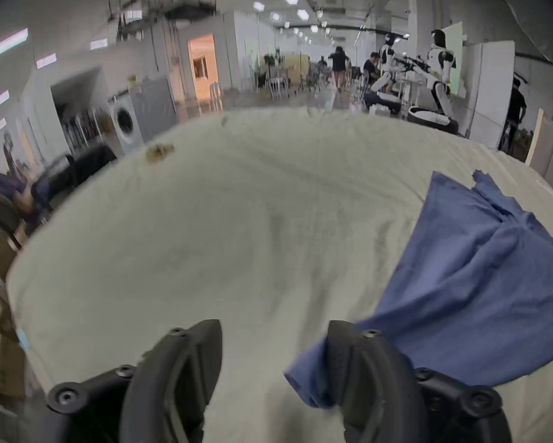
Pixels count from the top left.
Question: Say the depth of the spot at pixel column 148, row 223. Round it. Answer in a sentence.
Answer: I'd estimate 23 cm.

Question: How far does the camera sit from the spot at pixel column 159, row 120? Round it. Tell me briefly.
Answer: Approximately 187 cm.

Question: distance between the spot at pixel column 270, row 249 and the spot at pixel column 446, row 237? Round it. Tell me briefly.
Answer: Somewhere around 19 cm.

Question: Can you estimate how far the spot at pixel column 159, row 120 is from the spot at pixel column 148, row 223? Round it. Answer in a sentence.
Answer: I get 230 cm.

Question: Give me the depth of the spot at pixel column 446, row 237. Round it. Tell me briefly.
Answer: 17 cm from the camera.

Question: Tell me the distance from the camera to the spot at pixel column 241, row 272. Round it. Tell me briefly.
Answer: Looks like 16 cm.

Question: 40 cm — is the spot at pixel column 270, row 249 closer than that to the camera?
Answer: Yes.

